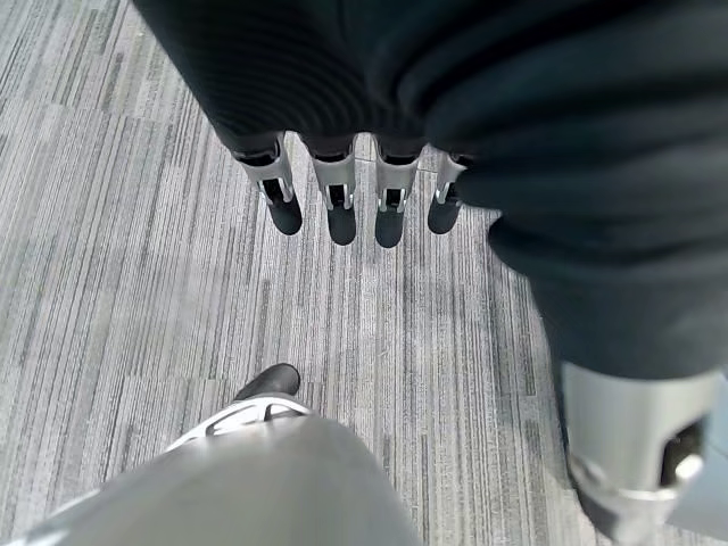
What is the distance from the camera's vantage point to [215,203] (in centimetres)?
61.8

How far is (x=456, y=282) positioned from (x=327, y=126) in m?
0.620

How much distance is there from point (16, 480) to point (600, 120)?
27.82 inches

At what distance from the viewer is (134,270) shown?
56.6 centimetres

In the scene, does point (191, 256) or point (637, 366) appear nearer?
point (637, 366)

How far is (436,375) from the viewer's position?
62.5 centimetres

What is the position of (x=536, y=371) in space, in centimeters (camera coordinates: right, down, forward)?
(30.9, 14.7, 67.0)

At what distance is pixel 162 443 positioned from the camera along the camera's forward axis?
1.689 feet

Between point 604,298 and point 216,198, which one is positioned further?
point 216,198

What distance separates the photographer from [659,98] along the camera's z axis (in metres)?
0.045

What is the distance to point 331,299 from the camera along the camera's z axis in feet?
2.033

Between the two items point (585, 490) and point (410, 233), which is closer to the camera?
point (585, 490)

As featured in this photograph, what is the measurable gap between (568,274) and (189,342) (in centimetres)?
58.8

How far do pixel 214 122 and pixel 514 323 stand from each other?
2.225 feet

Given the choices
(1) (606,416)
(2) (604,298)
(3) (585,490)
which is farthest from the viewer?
(3) (585,490)

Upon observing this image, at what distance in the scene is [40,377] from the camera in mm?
502

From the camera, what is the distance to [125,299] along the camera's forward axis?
0.552 meters

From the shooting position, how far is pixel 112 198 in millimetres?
586

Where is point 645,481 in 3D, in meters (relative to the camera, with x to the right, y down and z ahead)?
(0.076, 0.052, 0.099)

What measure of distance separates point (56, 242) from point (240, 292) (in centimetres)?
28.2

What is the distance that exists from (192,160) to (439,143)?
2.226 ft

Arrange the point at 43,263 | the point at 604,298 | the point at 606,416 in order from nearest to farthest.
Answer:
1. the point at 604,298
2. the point at 606,416
3. the point at 43,263

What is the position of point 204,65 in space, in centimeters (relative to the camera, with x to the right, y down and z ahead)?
(-2.9, -4.0, 6.3)
